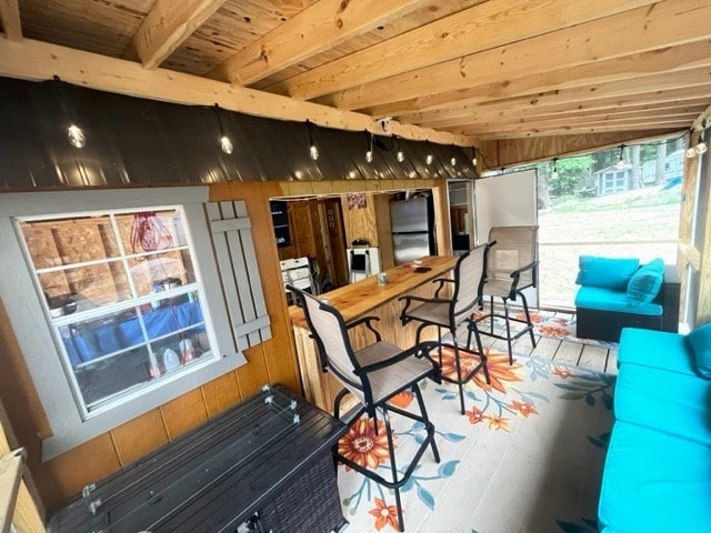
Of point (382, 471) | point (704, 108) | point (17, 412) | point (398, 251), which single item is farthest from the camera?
point (398, 251)

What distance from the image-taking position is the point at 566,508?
5.33ft

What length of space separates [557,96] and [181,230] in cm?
261

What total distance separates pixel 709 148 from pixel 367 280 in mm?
3262

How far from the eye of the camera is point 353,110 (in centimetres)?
238

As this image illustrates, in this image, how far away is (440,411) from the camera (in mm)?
2486

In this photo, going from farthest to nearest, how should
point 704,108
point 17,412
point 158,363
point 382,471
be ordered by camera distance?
point 704,108, point 382,471, point 158,363, point 17,412

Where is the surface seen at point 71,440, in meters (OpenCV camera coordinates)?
(-1.30, 0.80, 1.37)

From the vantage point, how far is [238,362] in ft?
6.16

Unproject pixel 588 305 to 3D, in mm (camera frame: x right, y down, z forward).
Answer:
(2516, 426, 3219)

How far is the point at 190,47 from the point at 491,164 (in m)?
4.20

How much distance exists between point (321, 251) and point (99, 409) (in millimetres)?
4650

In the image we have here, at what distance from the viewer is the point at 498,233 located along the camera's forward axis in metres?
3.57

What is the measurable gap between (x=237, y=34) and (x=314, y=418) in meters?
1.94

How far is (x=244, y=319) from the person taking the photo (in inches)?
74.7

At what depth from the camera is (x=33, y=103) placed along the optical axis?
3.90 feet

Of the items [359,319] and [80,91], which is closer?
[80,91]

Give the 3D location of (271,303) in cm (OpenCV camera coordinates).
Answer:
(-58, 26, 205)

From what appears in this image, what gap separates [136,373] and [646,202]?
5.38 meters

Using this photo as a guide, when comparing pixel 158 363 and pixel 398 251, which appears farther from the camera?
pixel 398 251

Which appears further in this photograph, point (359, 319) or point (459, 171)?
point (459, 171)

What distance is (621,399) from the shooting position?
1.75 m

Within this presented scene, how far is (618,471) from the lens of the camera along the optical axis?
1.32m
